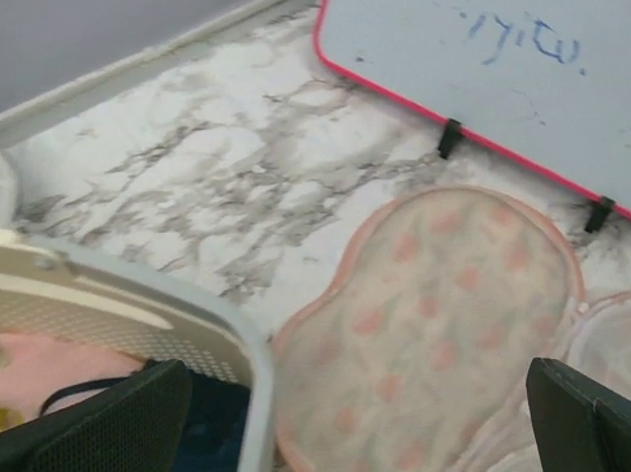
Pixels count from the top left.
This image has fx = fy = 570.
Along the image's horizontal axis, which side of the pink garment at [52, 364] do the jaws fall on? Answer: right
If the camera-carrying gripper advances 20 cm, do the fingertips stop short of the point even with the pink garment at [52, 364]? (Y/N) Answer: N
